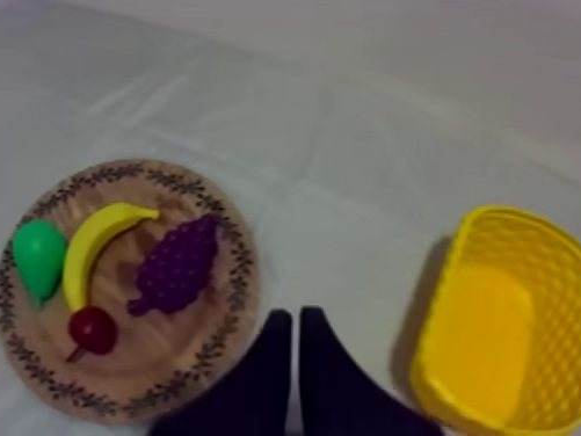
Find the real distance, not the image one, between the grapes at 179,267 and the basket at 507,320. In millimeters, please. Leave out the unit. 357
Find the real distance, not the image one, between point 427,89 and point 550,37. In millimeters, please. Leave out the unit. 189
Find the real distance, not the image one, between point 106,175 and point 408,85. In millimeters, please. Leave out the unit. 414
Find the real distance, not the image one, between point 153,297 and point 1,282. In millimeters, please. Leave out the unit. 196
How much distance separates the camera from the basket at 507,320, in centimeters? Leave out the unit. 45.6
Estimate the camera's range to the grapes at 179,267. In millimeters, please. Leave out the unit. 415
